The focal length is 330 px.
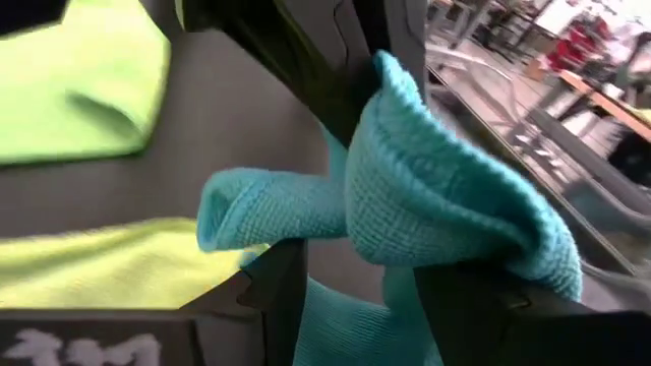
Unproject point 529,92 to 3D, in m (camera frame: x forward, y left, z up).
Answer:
(4.198, -2.610, 1.192)

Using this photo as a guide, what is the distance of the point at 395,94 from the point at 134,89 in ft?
0.693

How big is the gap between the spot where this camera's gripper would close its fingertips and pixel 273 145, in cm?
17.7

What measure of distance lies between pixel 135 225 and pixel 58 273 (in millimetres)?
43

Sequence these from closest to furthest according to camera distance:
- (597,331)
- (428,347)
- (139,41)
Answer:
(597,331) → (428,347) → (139,41)

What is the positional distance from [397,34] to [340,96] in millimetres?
22

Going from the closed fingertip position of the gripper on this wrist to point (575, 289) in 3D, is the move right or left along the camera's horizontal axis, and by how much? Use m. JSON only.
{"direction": "right", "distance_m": 0.040}

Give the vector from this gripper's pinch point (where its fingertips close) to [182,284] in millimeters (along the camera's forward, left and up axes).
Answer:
(52, 81, -30)

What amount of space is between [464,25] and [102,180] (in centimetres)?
432.4

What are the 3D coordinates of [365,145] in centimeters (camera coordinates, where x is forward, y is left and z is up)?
(7.3, -0.9, 0.9)

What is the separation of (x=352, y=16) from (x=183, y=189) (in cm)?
16.1

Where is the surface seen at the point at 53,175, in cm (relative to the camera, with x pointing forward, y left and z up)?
(17.2, 14.4, 0.5)

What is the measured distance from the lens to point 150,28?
0.289 metres

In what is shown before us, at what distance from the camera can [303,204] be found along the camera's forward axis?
0.090 metres

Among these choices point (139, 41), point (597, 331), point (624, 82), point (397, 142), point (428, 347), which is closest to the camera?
point (597, 331)

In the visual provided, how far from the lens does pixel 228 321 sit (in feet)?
0.143

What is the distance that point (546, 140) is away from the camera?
2518 millimetres

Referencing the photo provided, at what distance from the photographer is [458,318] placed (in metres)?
0.075

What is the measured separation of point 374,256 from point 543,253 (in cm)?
3.4

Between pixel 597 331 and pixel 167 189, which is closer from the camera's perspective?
pixel 597 331

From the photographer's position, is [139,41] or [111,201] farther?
[139,41]

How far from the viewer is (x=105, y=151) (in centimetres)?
19.2

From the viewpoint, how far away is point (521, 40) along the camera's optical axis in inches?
178.00

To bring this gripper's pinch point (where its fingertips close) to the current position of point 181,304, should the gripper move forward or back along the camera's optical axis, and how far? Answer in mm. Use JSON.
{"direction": "forward", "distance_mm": 45}

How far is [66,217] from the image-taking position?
16.1 cm

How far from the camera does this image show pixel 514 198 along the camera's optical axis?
64 millimetres

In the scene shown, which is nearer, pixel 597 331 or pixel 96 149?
pixel 597 331
